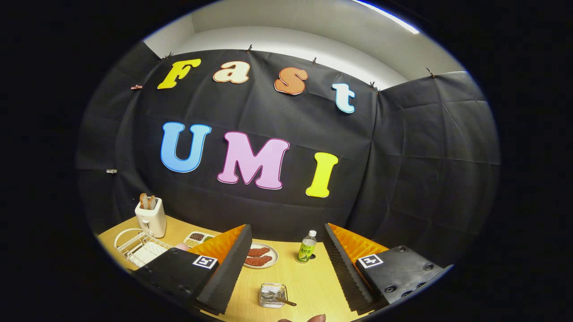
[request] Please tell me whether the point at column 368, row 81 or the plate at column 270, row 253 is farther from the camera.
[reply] The point at column 368, row 81
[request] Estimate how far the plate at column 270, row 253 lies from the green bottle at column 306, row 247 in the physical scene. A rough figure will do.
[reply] Approximately 18 cm
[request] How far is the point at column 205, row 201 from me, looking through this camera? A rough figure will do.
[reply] Approximately 70 cm
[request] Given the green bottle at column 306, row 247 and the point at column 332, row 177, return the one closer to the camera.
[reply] The green bottle at column 306, row 247
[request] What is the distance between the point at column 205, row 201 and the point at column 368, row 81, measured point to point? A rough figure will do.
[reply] Approximately 152 cm
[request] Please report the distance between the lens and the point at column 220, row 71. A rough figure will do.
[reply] Approximately 65 cm
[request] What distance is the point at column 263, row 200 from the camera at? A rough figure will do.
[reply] Approximately 77 cm
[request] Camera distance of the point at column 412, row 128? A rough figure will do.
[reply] Approximately 64 cm
